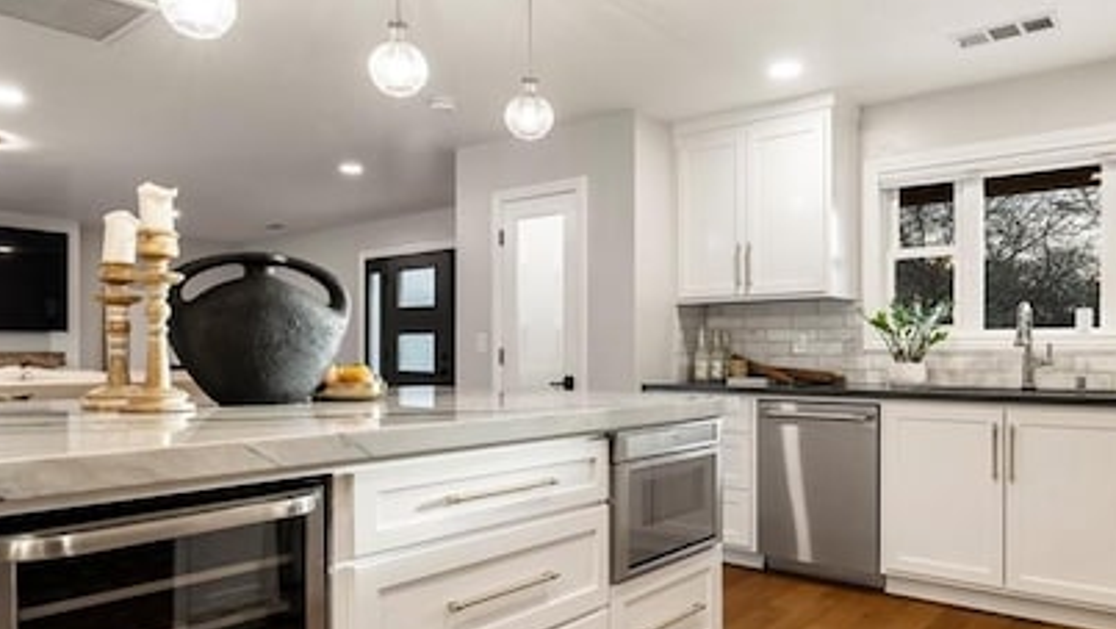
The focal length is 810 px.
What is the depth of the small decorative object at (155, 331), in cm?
163.2
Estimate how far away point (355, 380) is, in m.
2.125
